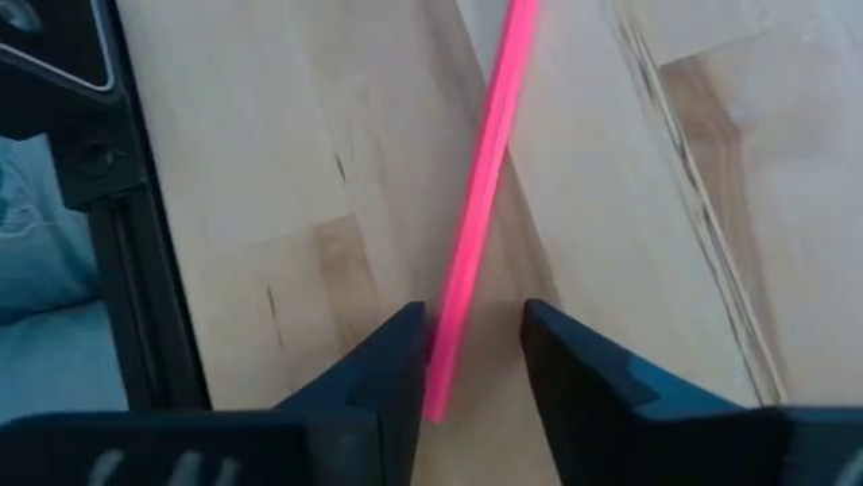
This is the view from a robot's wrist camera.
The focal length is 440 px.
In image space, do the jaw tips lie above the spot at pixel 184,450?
yes
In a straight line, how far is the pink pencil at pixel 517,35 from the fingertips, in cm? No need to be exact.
roughly 7 centimeters
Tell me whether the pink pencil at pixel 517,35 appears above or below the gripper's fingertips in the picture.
above
